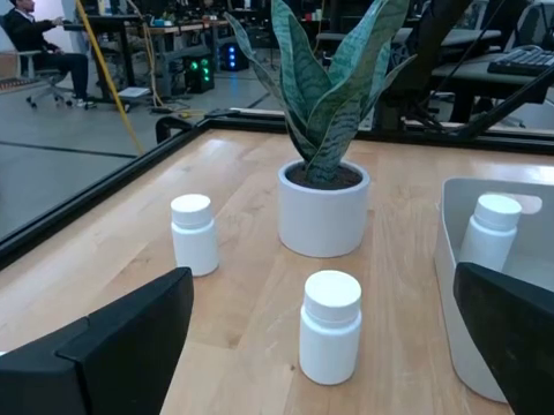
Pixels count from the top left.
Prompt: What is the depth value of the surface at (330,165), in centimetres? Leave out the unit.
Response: 37.3

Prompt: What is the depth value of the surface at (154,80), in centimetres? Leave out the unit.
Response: 448.6

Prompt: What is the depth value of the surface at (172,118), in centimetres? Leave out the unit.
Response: 72.2

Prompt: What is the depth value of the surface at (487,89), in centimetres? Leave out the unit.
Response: 105.1

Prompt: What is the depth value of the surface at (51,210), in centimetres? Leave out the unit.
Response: 44.4

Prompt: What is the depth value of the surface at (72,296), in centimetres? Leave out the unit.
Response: 33.7

